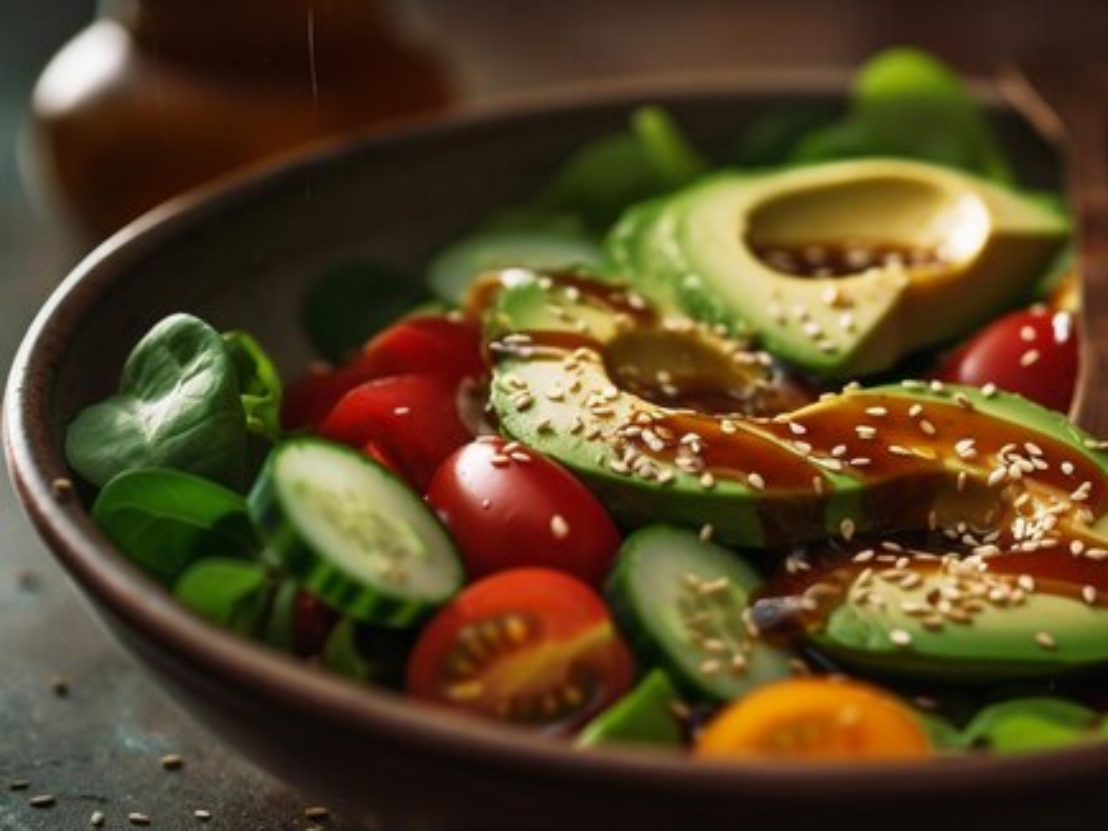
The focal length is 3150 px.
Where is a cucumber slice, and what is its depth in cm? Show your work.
Pixel: (355, 534)
Opposite edges: (266, 465), (441, 602)
Size in pixels = √((441 - 266)² + (602 - 465)²) = 222 px
True size ≈ 3.2 cm
Depth = focal length × true size / size in pixels = 3150 × 3.2 / 222 = 45.4 cm
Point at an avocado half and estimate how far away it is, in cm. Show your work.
Pixel: (839, 256)
Opposite edges: (615, 261), (1063, 240)
Size in pixels = √((1063 - 615)² + (261 - 240)²) = 448 px
True size ≈ 7.8 cm
Depth = focal length × true size / size in pixels = 3150 × 7.8 / 448 = 54.8 cm
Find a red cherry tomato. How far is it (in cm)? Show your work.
Pixel: (523, 651)
Opposite edges: (411, 653), (630, 653)
Size in pixels = 630 - 411 = 219 px
True size ≈ 3.1 cm
Depth = focal length × true size / size in pixels = 3150 × 3.1 / 219 = 44.6 cm
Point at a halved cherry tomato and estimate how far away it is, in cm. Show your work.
Pixel: (816, 725)
Opposite edges: (699, 735), (918, 725)
Size in pixels = √((918 - 699)² + (735 - 725)²) = 219 px
True size ≈ 2.9 cm
Depth = focal length × true size / size in pixels = 3150 × 2.9 / 219 = 41.7 cm
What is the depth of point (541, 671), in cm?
43.8
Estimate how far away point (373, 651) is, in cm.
45.4
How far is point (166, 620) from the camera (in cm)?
41.6
